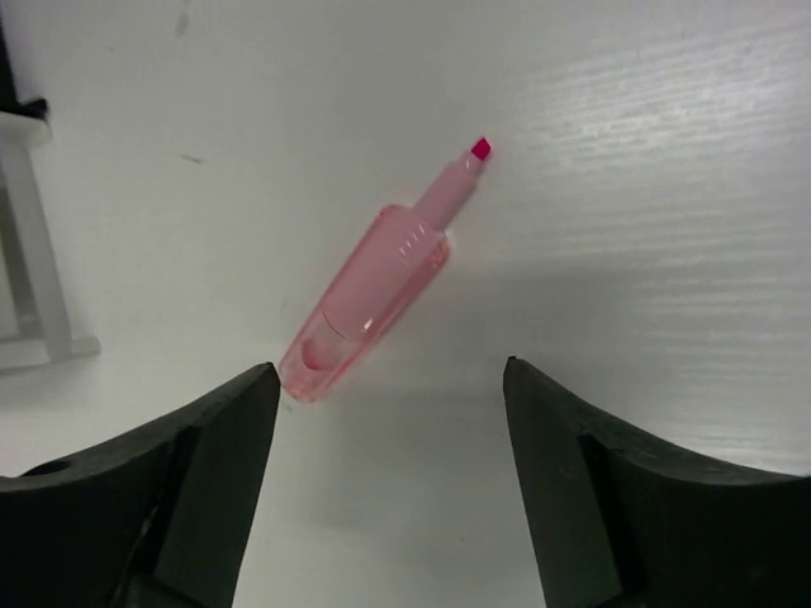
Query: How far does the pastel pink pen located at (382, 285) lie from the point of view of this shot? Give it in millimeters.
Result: 171 mm.
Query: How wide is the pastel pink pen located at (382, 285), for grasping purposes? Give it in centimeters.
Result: 2.7 cm.
